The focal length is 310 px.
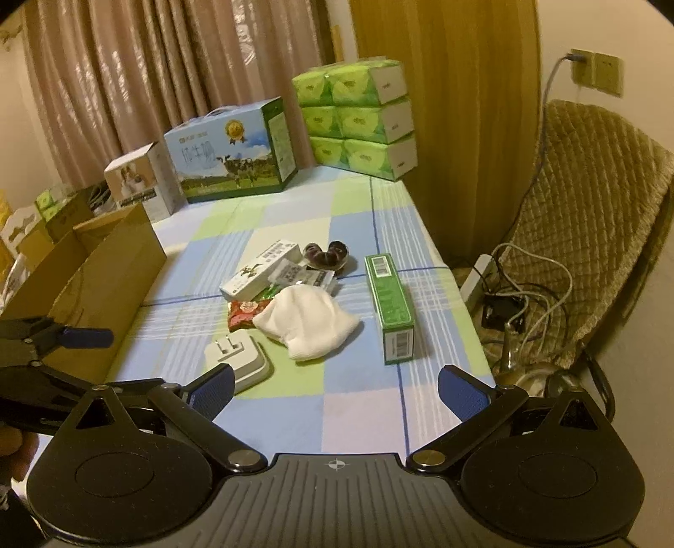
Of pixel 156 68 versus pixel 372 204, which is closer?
pixel 372 204

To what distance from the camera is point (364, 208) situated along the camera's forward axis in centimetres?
56.5

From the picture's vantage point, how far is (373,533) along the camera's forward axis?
3.9 centimetres

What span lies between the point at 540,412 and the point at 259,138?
67.0 cm

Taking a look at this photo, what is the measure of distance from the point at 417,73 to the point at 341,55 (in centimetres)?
40.3

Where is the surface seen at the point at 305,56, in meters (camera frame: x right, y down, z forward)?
(-0.147, -1.117, 1.191)

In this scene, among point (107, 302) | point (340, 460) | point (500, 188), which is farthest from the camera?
point (500, 188)

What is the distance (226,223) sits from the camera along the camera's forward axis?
0.61 metres

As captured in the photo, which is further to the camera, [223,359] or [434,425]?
[223,359]

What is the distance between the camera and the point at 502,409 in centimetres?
7.3

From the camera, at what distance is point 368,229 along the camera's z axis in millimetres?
508

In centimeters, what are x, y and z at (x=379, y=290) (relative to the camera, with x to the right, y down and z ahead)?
(4.4, -0.1, 31.7)

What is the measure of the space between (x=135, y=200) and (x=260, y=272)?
502mm

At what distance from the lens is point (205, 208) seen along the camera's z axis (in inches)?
27.51

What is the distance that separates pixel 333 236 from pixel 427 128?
1.442ft

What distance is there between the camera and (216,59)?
45.16 inches

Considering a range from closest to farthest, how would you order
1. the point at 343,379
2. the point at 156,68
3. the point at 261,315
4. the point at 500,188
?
the point at 343,379
the point at 261,315
the point at 500,188
the point at 156,68

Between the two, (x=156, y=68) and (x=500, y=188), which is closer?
(x=500, y=188)

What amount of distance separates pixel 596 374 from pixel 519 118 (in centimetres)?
69.7

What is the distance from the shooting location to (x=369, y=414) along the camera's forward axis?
27.6cm

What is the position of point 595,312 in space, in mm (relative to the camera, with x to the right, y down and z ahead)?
(544, 43, 496)

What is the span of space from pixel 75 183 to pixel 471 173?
225.5 cm

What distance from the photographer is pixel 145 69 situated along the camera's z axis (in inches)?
42.77
